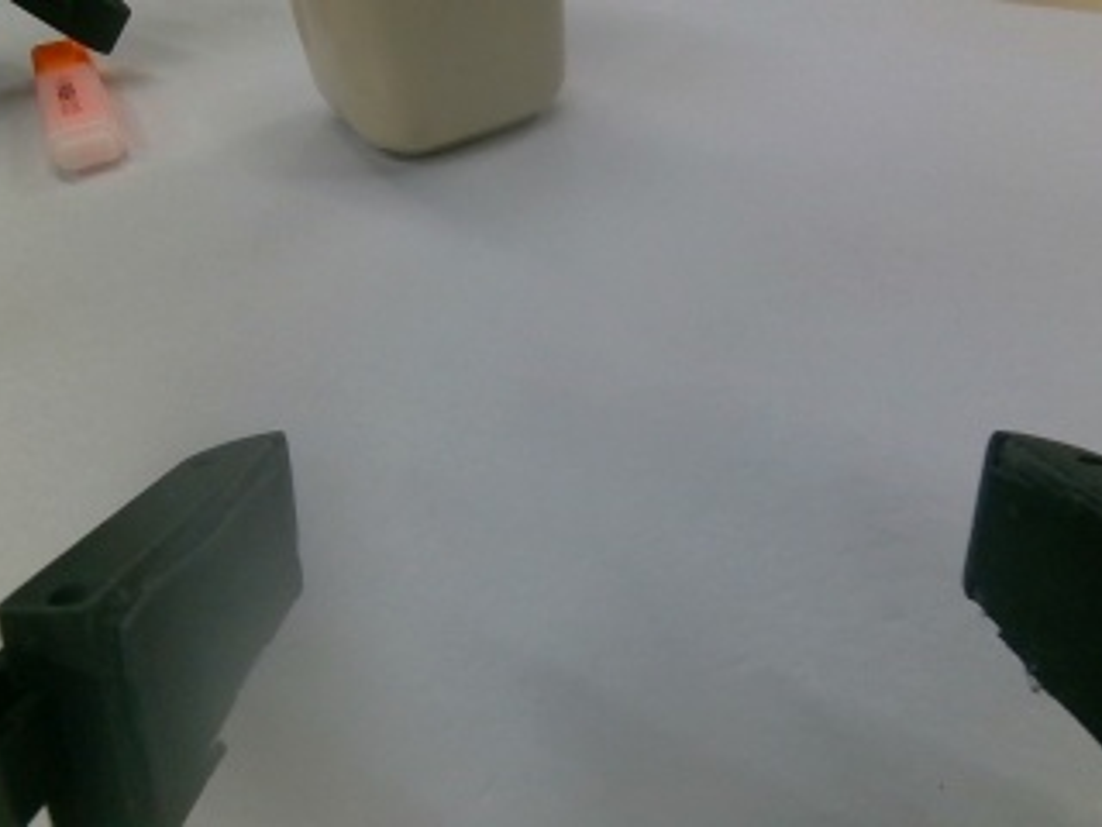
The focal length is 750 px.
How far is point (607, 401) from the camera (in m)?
0.17
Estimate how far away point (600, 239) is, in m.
0.22
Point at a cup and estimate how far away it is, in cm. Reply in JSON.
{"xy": [428, 67], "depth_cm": 23.7}
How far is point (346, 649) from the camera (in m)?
0.14
